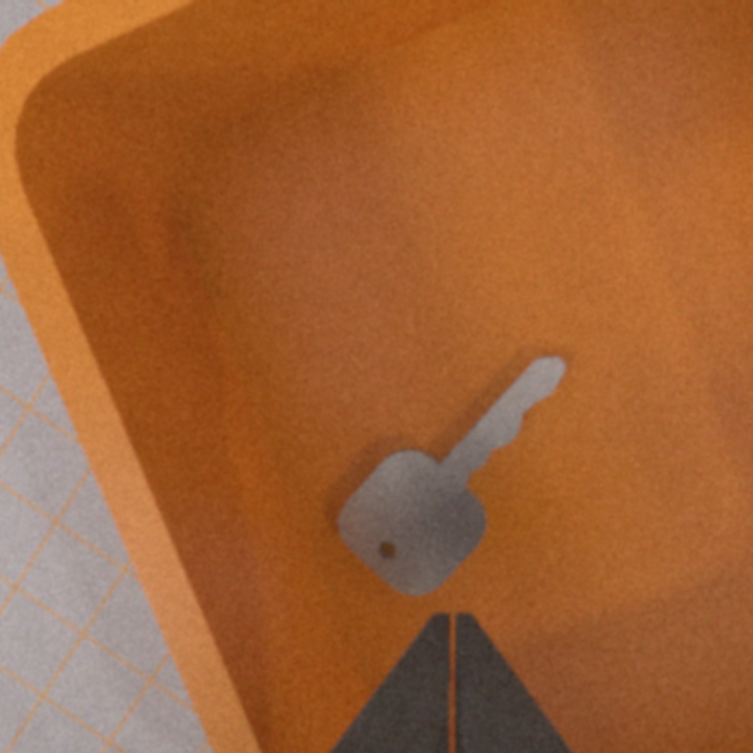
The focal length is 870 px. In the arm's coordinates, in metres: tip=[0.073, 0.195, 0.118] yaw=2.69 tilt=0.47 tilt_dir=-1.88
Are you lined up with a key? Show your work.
Key: at (436, 495)
Going straight down, the gripper lands at: (470, 530)
Gap right in the image ~ -0.007 m
Gap up in the image ~ 0.008 m
Image right, in the arm's axes = (cos(yaw), sin(yaw)) = (cos(2.69), sin(2.69)) = (-0.900, 0.436)
Image up, in the arm's axes = (-sin(yaw), cos(yaw)) = (-0.436, -0.900)
Move = gap right * image right + gap up * image up = -0.007 * (-0.900, 0.436) + 0.008 * (-0.436, -0.900) = (0.003, -0.010) m
Goal = tip + move = (0.073, 0.195) + (0.003, -0.010) = (0.076, 0.185) m
Distance to move = sqrt(0.003**2 + (-0.010)**2) = 0.010 m
Lined up (within 0.02 m)? 0.010 < 0.02, so yes
